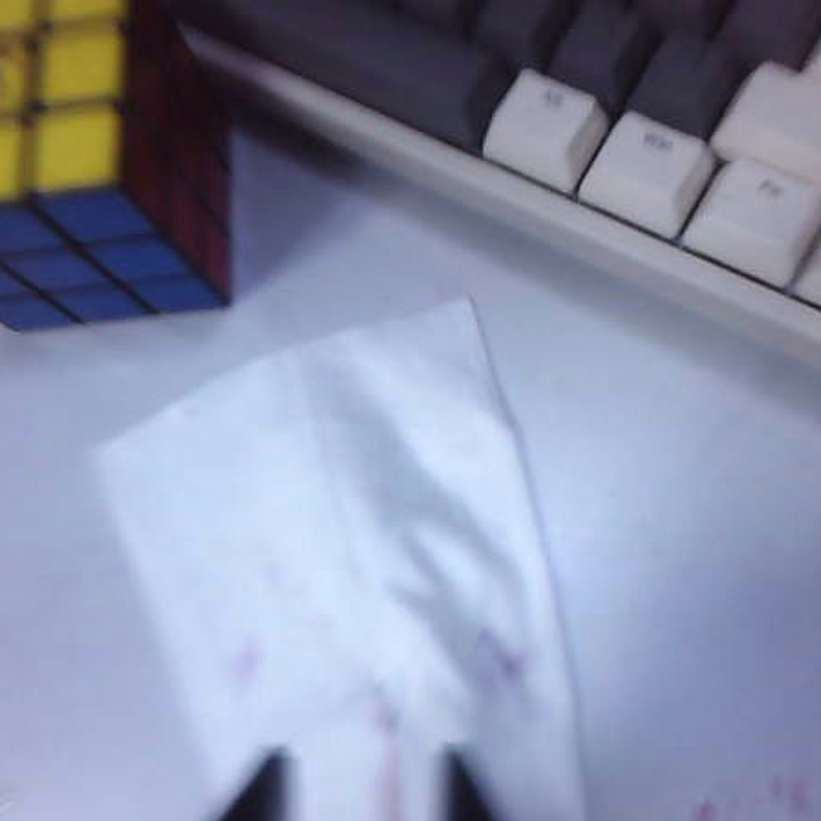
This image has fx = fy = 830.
For alignment with the wet wipes near <353, 584>, what lateral step should the arm take (cm)? Answer in JSON. Use signs: + is left.
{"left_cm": 1.4}
How far ahead, along the approach direction, is the wet wipes near <353, 584> from the gripper fingers (cm)? Answer in JSON.
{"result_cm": 8.6}
